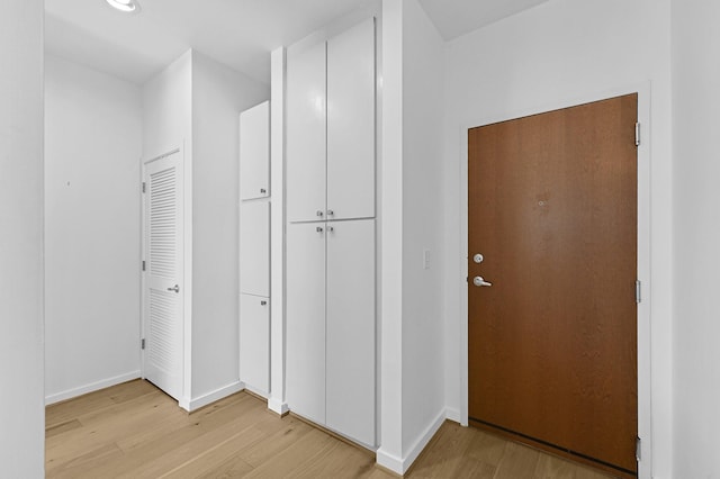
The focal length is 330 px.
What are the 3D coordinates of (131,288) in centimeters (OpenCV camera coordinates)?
(-201, 43, 288)

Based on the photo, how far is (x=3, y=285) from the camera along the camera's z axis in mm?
565

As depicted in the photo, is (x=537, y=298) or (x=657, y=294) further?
(x=537, y=298)

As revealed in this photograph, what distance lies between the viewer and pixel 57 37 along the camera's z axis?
2.26 meters

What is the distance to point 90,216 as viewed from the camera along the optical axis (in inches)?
105

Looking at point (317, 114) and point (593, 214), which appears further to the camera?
point (317, 114)

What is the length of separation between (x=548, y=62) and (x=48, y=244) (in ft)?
11.9

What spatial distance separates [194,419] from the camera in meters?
2.23

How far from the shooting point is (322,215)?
2053mm

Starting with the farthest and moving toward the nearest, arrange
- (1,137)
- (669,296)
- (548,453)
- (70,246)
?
1. (70,246)
2. (548,453)
3. (669,296)
4. (1,137)

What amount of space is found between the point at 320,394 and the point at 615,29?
261cm

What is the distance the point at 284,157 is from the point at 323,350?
133 centimetres

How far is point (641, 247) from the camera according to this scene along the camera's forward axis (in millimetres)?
1612

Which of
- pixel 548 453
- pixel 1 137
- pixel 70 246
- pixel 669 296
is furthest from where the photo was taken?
pixel 70 246

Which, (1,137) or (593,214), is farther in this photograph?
(593,214)

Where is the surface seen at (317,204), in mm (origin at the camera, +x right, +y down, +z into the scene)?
(-269, -226, 2092)

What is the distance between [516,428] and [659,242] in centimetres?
129

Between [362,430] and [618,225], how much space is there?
5.78 ft

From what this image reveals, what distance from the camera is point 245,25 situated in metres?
2.12

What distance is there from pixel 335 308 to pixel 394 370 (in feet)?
1.65

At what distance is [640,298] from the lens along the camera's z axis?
161cm

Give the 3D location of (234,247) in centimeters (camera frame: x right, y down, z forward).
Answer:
(-103, 7, 268)

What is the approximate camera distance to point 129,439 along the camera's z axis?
2.02 meters
